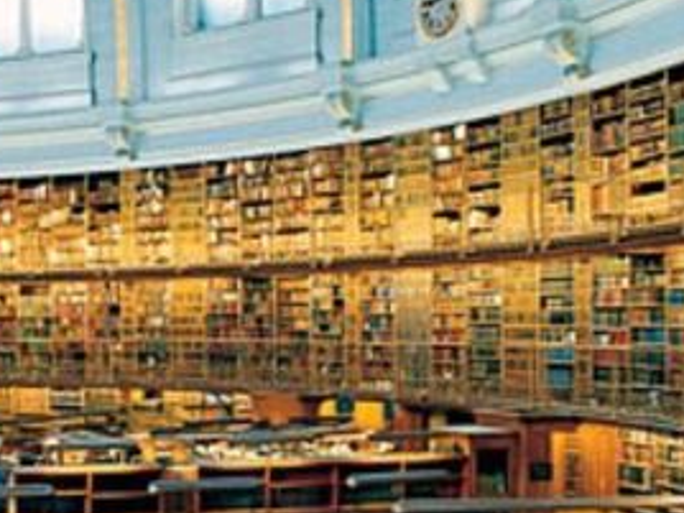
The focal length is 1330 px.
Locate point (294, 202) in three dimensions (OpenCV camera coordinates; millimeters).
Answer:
(-586, -652, 16434)

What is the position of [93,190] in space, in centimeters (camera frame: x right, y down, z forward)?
(-339, -91, 1808)

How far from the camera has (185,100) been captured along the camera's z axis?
57.1ft

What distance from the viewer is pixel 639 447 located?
42.7 feet

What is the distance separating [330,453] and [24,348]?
7322 mm

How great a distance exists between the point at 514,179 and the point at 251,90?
432 cm

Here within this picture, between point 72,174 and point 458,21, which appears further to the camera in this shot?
point 72,174

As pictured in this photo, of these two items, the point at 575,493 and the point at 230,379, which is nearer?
the point at 575,493

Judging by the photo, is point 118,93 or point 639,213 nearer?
point 639,213

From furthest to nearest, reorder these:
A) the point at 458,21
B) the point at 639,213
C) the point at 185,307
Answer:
the point at 185,307 → the point at 458,21 → the point at 639,213

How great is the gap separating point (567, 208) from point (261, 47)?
5.70 metres

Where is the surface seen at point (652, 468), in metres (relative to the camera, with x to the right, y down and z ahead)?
(2.87, 1.98, 12.70)

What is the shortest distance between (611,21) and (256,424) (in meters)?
5.59

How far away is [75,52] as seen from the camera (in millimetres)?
18648

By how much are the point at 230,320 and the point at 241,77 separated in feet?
10.2

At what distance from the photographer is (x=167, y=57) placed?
59.0 feet

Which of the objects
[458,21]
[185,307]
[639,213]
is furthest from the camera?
[185,307]

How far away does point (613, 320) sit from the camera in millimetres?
12847

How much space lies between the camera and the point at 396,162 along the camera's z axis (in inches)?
607

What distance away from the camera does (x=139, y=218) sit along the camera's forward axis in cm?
1776

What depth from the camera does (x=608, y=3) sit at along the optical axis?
41.0 feet

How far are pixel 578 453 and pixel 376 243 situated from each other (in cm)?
339

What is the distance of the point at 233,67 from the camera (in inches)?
684
